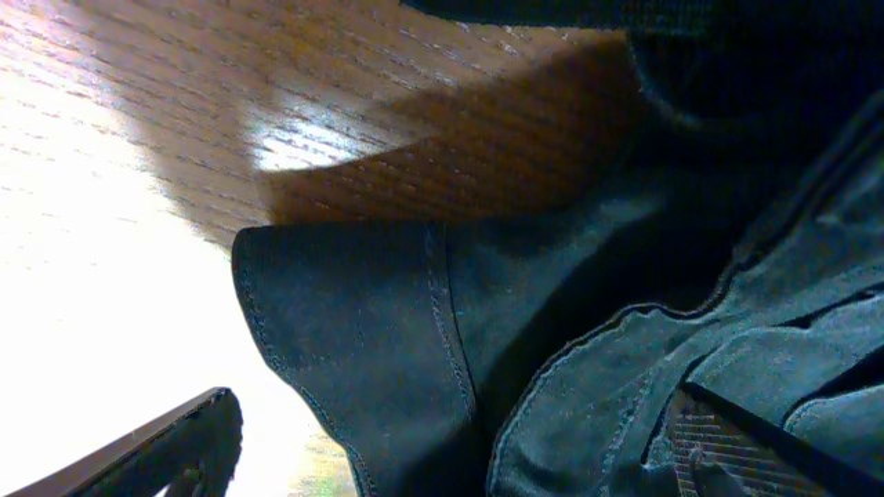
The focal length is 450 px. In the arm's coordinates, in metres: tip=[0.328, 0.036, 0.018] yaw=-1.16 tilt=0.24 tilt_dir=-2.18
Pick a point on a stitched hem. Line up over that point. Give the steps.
Stitched hem: pixel (441, 297)
Where the gripper would land: (435, 365)
Gap right in the picture ≈ 0.002 m
Gap up in the picture ≈ 0.018 m
Picture right, in the arm's axes = (cos(yaw), sin(yaw)) = (cos(-1.16), sin(-1.16)) = (0.399, -0.917)
Picture up, in the arm's axes = (-sin(yaw), cos(yaw)) = (0.917, 0.399)
Move = gap right × picture right + gap up × picture up = 0.002 × (0.399, -0.917) + 0.018 × (0.917, 0.399) = (0.017, 0.005) m
Target = tip + move = (0.328, 0.036) + (0.017, 0.005) = (0.345, 0.041) m
Length of the move = √(0.017² + 0.005²) = 0.018 m
Lined up before the move (within 0.02 m)? 0.018 < 0.02, so yes
